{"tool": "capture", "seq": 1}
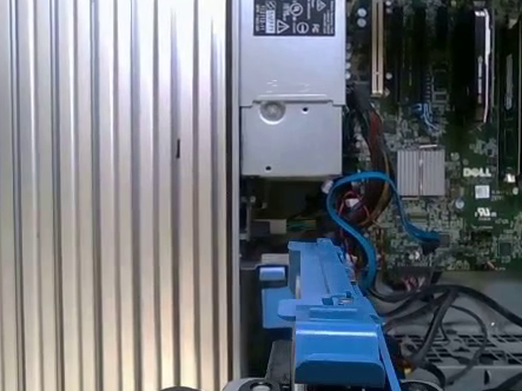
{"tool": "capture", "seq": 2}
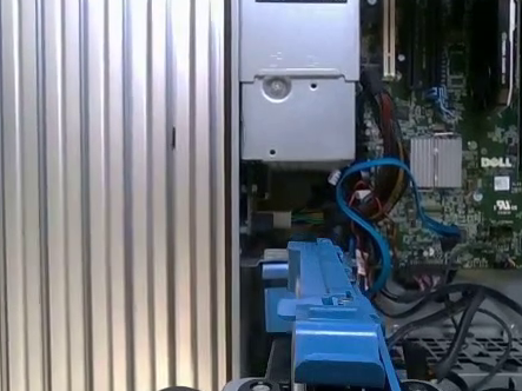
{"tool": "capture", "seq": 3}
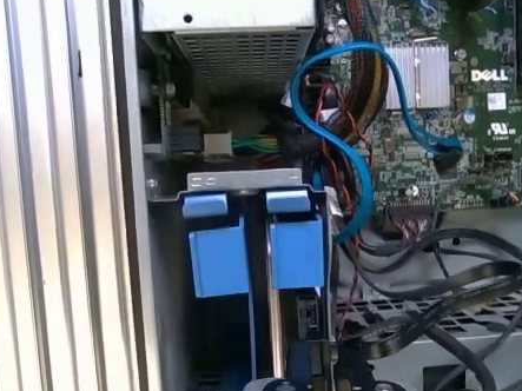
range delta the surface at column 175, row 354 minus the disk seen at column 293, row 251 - 0.037 m
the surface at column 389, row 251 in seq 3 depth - 0.317 m
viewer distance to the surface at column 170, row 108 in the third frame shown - 0.202 m
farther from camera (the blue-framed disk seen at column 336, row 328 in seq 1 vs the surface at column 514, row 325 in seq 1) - the surface at column 514, row 325 in seq 1
